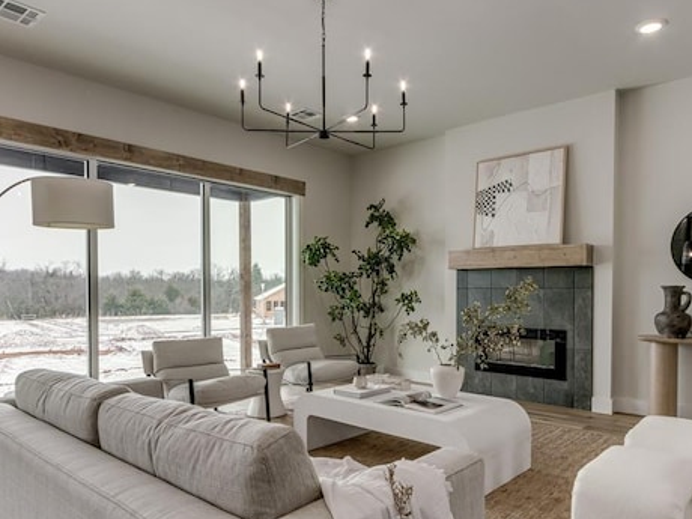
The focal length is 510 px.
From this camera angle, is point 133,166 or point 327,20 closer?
point 327,20

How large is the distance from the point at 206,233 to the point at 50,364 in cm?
197

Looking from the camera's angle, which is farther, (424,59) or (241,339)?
(241,339)

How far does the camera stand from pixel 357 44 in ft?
13.1

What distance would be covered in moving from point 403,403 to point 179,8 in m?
2.97

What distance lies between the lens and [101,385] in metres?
2.04

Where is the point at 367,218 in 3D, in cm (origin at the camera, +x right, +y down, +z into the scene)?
(32, -55, 712)

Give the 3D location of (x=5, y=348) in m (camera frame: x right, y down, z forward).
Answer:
(-2.78, 0.74, 4.38)

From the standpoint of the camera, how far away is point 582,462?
3230 millimetres

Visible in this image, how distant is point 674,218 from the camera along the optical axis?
4483 millimetres

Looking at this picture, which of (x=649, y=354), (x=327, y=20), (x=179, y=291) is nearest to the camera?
(x=327, y=20)

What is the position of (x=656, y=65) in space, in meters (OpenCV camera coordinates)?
(2.61, -1.62, 4.20)

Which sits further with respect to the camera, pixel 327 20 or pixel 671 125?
pixel 671 125

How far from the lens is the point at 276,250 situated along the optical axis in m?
6.49

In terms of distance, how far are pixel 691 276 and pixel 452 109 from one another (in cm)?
280

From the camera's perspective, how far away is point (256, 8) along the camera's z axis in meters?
3.54

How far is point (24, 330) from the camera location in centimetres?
447

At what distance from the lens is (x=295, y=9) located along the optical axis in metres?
3.53

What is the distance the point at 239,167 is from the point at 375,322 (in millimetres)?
2581

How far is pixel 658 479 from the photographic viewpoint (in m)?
1.91

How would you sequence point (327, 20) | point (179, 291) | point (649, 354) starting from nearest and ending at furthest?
point (327, 20) < point (649, 354) < point (179, 291)

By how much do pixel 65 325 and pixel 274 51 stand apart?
117 inches

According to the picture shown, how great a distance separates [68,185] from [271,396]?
2312 millimetres
